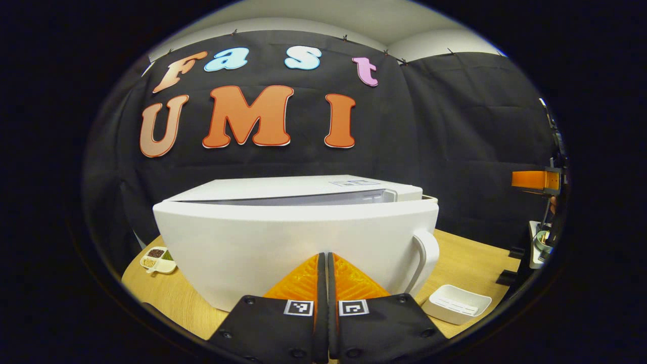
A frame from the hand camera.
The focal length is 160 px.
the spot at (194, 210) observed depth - 12.7cm
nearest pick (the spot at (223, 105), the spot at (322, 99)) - The spot at (223, 105)
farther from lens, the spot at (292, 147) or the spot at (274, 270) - The spot at (292, 147)
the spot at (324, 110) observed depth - 69.6cm
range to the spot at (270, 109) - 59.6cm
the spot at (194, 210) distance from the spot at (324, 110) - 72.6cm
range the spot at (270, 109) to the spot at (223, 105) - 21.3cm
